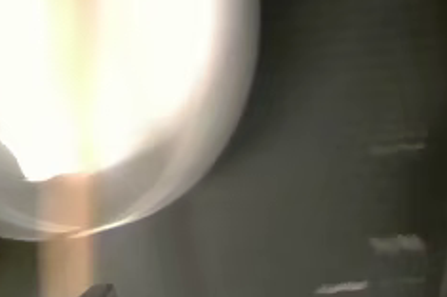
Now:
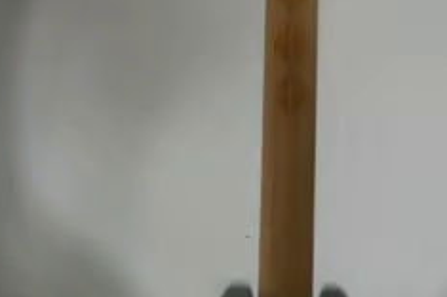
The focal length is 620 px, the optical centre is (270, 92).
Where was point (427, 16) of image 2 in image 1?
out of view
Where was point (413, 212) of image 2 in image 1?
[167, 44]
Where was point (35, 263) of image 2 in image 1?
out of view
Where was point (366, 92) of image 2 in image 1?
out of view
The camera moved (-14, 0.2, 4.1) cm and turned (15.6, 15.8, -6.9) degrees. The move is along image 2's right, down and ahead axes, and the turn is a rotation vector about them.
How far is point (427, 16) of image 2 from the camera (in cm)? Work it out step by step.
Same point in image 1: out of view, so can't triangulate
Depth by eye ≈ 16.9 cm
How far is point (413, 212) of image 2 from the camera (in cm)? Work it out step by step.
Same point in image 1: (167, 44)
Lens distortion: small
Corrected for the turn = (167, 44) rotated by (-15.6, -15.8, 6.9) degrees = (-29, 194)
Parallax in x = -29 - 413 = -442 px
Pixels from centre = -29 - 270 = -299 px
Depth = (focal length * move right - pixels from centre * move ahead) / parallax = (620 * (-14) - (-299) * 4.1) / (-442) = (-8680 - (-1225.9)) / (-442) = -7454.1 / (-442) = 16.9 cm
